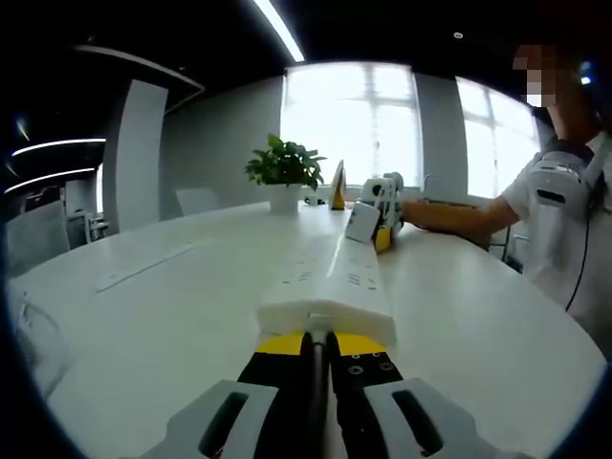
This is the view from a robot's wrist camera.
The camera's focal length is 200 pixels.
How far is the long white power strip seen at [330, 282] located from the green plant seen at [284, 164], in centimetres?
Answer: 82.3 centimetres
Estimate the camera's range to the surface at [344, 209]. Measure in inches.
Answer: 38.3 inches
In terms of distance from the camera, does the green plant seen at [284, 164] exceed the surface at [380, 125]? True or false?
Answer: false
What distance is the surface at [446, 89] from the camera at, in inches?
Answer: 65.6 inches
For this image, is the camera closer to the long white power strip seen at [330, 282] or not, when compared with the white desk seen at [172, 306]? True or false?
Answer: true
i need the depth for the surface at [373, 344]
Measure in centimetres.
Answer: 8.8 centimetres
